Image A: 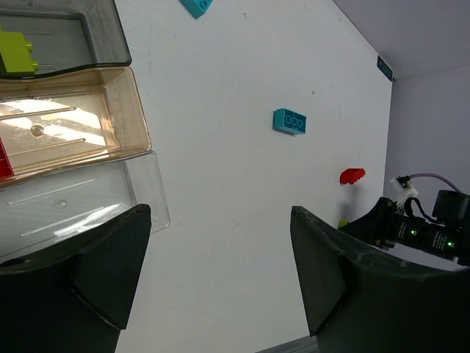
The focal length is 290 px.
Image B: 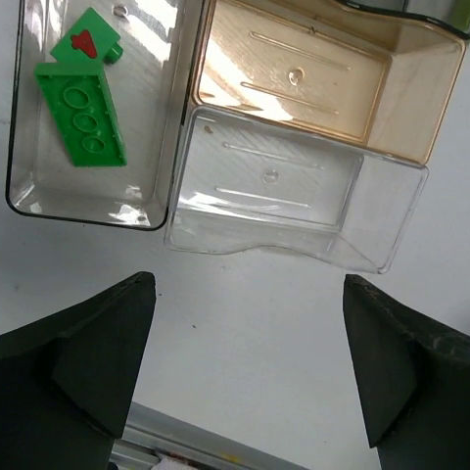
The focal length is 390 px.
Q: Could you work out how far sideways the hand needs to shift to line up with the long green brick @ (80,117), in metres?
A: 0.095 meters left
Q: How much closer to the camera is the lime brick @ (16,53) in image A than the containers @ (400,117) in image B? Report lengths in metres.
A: 0.051 meters
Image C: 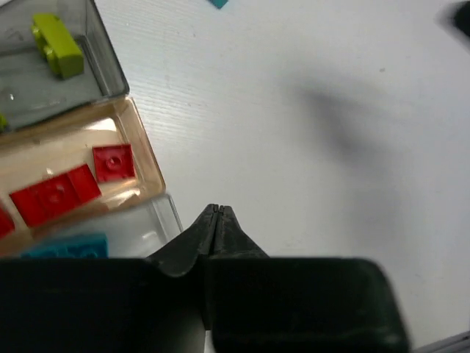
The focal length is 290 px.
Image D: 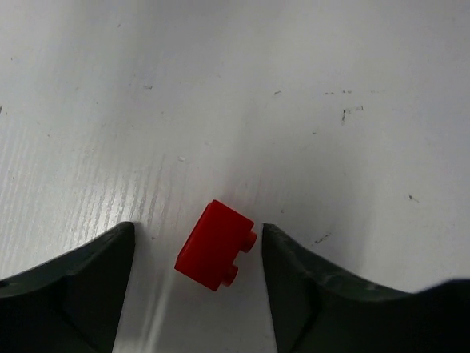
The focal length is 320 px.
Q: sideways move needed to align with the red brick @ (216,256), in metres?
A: 0.009 meters right
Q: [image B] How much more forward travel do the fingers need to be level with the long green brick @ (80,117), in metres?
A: 0.104 meters
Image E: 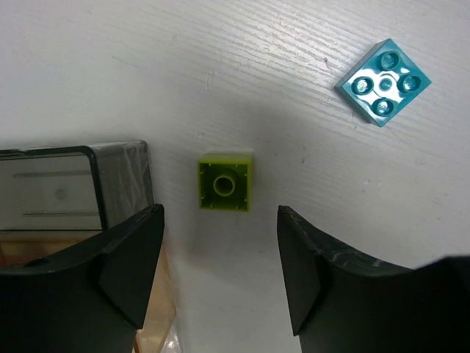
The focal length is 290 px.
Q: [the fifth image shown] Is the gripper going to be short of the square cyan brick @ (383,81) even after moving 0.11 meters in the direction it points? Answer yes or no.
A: no
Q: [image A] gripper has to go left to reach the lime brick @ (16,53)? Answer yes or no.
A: yes
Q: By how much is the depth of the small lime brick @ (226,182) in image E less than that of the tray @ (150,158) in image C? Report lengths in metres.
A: 0.047 meters
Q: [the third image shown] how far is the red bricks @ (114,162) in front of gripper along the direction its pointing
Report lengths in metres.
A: 0.090 meters
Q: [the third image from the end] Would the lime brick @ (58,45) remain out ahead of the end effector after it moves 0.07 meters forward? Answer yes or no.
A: yes
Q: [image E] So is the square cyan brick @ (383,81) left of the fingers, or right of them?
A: right
